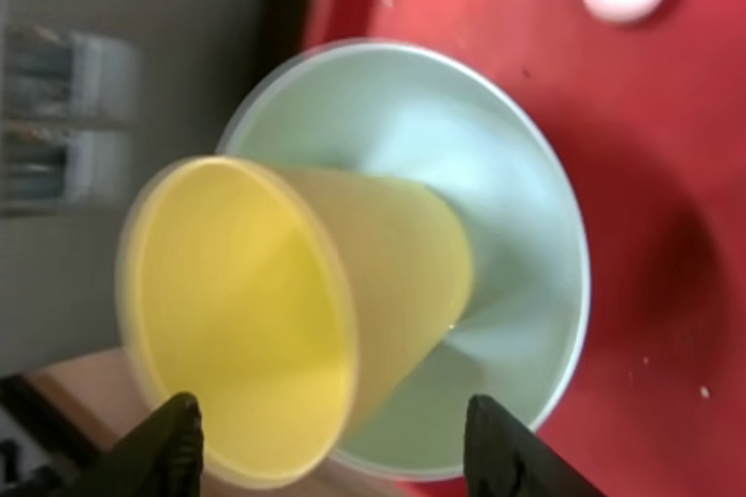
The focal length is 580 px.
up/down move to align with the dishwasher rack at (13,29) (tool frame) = up: 5.0 centimetres
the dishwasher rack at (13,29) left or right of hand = left
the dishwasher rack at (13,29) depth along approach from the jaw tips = 10.0 centimetres
